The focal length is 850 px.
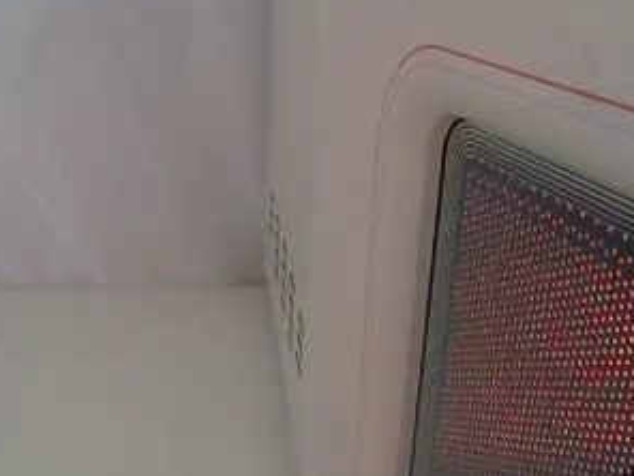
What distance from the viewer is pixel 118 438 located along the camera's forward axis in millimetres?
417

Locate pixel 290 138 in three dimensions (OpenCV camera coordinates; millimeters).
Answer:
(-14, -51, 438)

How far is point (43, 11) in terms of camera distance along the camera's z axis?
1.638 feet

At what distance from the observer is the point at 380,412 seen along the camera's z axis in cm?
27.6

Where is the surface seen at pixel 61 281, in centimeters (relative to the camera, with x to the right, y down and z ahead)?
(-16.9, 2.9, 55.7)

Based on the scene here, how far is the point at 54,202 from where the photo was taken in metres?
0.541

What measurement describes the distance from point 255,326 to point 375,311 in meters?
0.267

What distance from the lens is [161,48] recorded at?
0.514 m

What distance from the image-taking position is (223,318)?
532mm

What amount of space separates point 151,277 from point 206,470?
0.638 ft

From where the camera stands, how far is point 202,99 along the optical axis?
0.529 m

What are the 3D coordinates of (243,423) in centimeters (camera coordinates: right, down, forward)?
(-3.8, 9.5, 43.5)

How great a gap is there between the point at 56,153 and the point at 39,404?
169 millimetres

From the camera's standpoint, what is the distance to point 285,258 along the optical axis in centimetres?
44.1

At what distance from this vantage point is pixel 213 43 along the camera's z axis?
1.696 ft
